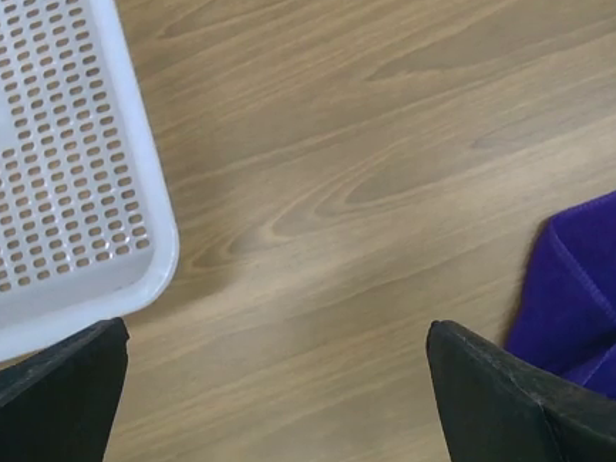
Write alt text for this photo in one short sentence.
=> A white perforated basket and a purple cloth lie on a wooden surface, with two dark gripper fingers at the bottom.
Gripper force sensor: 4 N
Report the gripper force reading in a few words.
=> 4 N
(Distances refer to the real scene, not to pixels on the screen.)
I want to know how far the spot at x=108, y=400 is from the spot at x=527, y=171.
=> 34.1 centimeters
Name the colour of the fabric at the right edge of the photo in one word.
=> Purple
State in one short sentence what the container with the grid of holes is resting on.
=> The container is resting on a wooden surface.
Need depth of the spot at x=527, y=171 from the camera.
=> 39.7 centimeters
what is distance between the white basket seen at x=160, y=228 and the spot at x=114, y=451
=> 20.1 centimeters
